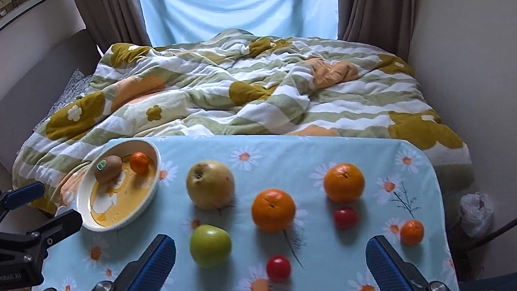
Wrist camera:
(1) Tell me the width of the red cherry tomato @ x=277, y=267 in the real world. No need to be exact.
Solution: Approx. 3 cm
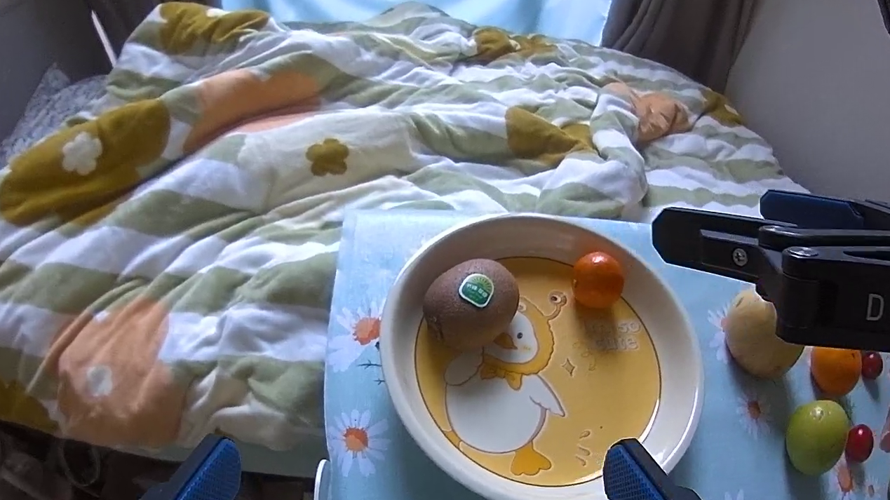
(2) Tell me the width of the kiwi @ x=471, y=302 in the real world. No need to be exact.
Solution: Approx. 6 cm
